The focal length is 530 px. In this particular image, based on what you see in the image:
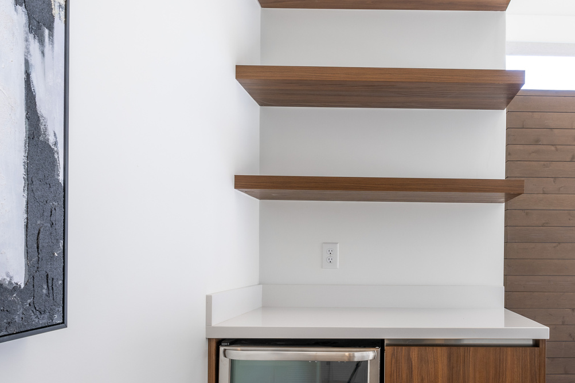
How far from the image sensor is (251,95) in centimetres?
232

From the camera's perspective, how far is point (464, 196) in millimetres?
2098

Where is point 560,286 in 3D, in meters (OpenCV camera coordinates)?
(2.06, 0.71, 3.62)

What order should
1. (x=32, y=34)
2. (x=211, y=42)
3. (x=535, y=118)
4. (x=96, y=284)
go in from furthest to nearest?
(x=535, y=118) > (x=211, y=42) > (x=96, y=284) > (x=32, y=34)

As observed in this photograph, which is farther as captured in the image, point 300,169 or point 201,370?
point 300,169

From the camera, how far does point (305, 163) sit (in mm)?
2438

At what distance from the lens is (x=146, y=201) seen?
4.35 feet

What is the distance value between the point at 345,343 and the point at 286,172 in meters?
0.98

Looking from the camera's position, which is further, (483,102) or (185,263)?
(483,102)

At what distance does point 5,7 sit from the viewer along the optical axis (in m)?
0.85

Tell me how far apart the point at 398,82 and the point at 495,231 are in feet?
2.68

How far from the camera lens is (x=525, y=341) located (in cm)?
156

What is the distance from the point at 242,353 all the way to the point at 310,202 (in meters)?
0.88

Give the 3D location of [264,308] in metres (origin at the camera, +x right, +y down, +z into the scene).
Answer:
(-0.09, 0.51, 2.30)

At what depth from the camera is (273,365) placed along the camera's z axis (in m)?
1.69

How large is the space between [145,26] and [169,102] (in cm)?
20

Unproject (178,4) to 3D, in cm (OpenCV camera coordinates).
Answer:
(-27, -48, 156)

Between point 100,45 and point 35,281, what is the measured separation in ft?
1.63

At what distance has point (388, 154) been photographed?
7.81ft

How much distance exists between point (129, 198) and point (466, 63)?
1.69m

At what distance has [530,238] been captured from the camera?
3699 mm

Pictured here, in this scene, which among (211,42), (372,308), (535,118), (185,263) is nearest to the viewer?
(185,263)

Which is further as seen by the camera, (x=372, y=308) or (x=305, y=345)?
(x=372, y=308)
